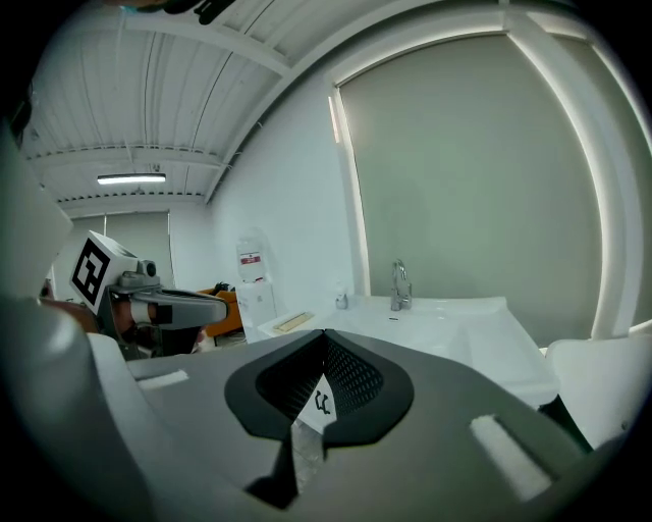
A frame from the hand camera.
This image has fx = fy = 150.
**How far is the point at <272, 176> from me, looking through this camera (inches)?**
52.0 in.

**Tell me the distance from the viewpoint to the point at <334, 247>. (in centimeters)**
94.4 cm.

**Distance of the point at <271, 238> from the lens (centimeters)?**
140.2 cm.

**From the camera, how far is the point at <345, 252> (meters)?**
0.897 m.

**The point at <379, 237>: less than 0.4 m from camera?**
No.

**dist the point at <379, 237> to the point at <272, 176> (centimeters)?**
113.1 cm.

